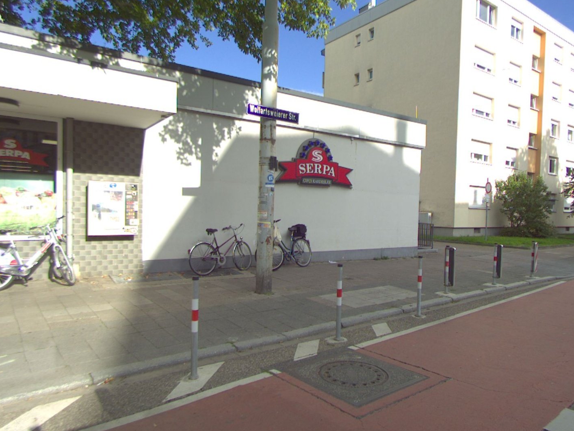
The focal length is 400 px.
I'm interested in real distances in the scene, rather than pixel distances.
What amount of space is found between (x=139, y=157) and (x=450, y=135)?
2039cm

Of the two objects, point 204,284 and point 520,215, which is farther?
point 520,215

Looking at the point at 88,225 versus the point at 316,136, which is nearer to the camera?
the point at 88,225

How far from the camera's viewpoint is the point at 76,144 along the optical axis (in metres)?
7.83

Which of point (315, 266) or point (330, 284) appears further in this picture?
point (315, 266)

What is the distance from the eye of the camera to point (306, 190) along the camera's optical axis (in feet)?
35.9

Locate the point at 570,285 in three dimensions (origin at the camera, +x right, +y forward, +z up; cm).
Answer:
(666, 937, -157)

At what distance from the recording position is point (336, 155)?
451 inches

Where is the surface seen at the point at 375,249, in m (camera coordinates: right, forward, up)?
(2.74, 12.42, -1.02)

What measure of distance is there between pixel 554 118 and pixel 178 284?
33326mm

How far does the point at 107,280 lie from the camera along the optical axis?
7.77 m

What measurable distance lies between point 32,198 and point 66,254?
121 centimetres

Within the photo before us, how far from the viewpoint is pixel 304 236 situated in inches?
425

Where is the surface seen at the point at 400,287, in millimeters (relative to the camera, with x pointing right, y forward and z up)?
(2314, 8195, -1416)

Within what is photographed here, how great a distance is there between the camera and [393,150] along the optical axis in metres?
12.7

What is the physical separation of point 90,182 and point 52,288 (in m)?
2.18

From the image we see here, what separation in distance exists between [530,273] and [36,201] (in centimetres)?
1183

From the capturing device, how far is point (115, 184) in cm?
798

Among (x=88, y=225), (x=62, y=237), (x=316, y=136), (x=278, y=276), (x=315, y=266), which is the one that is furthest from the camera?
(x=316, y=136)

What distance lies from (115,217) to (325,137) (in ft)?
19.3

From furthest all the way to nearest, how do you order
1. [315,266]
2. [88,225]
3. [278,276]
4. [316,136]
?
[316,136] > [315,266] > [278,276] > [88,225]

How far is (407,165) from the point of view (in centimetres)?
1312

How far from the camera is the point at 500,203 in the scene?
86.4 ft
